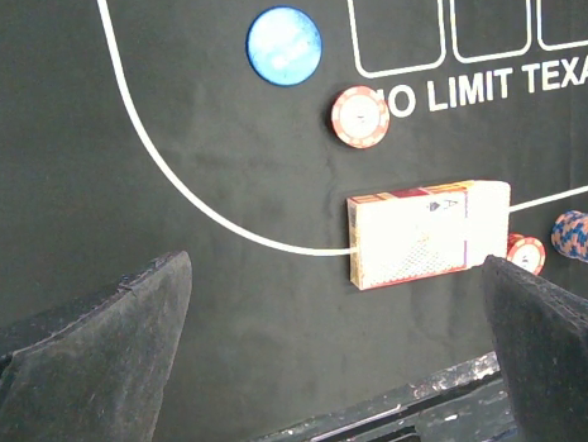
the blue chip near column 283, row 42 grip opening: 0.049 m
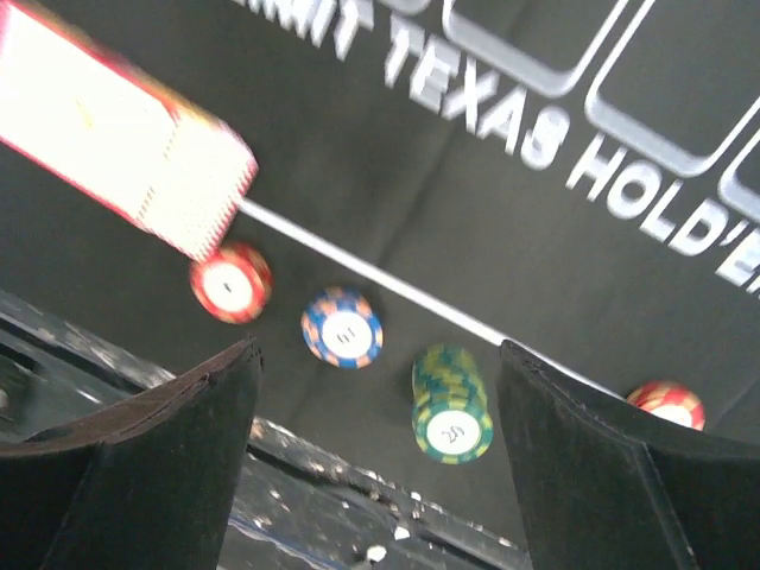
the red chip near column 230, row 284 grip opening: 0.043 m
